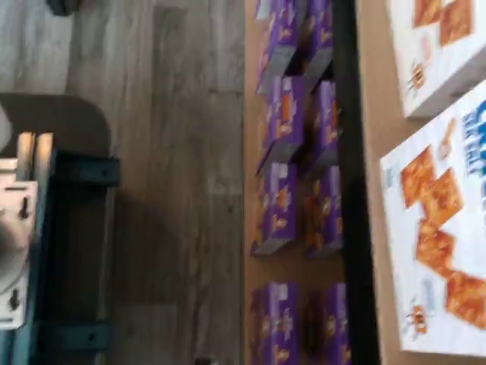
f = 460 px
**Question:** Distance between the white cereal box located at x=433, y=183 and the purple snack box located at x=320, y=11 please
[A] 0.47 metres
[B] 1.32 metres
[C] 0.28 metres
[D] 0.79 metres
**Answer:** [D] 0.79 metres

